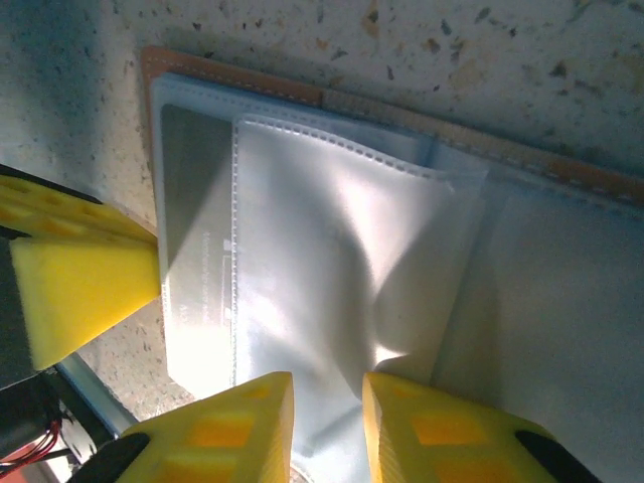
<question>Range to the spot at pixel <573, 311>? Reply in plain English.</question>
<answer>0.061 m.</answer>
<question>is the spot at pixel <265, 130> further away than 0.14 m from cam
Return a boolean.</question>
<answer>False</answer>
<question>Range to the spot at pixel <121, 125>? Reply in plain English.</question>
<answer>I'd say 0.137 m.</answer>
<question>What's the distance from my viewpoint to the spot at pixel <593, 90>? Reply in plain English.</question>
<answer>The depth is 0.055 m.</answer>
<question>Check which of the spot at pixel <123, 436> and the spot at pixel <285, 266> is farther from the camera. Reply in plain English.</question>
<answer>The more distant is the spot at pixel <285, 266>.</answer>
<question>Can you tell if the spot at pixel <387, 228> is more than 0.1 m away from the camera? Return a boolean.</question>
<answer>False</answer>
